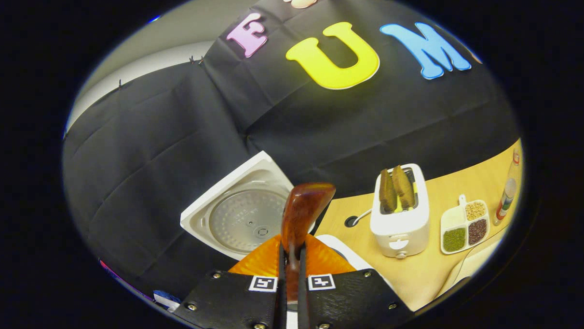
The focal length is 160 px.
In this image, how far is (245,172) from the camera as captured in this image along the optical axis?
247 millimetres

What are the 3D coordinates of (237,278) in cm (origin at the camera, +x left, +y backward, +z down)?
(3.0, -5.9, 7.1)

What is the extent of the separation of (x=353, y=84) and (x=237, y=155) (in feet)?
2.332

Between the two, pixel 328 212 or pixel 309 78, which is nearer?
pixel 309 78

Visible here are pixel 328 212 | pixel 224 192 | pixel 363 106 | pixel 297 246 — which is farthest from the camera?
pixel 328 212

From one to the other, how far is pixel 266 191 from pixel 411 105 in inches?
22.46

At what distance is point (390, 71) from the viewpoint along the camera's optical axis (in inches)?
14.22

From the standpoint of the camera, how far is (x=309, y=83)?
21.16 inches

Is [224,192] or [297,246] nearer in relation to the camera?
[297,246]

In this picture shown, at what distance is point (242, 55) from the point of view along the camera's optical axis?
574mm

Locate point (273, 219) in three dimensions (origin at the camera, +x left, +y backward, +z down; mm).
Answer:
(39, -300, 128)

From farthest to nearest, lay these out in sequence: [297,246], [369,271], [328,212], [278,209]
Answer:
[328,212] > [278,209] > [297,246] > [369,271]

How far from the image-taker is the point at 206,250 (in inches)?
26.65

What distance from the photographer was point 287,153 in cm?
77.2

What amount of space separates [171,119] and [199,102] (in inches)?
7.75

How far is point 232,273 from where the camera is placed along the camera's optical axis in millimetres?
63

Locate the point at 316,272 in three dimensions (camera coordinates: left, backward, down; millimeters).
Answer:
(-16, -74, 76)

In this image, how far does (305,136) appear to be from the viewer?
68.6 cm

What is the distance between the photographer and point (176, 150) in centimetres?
65.0

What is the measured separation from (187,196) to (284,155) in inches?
23.13

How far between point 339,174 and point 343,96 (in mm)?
395

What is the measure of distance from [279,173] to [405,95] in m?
0.531

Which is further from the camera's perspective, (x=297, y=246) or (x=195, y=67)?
(x=195, y=67)
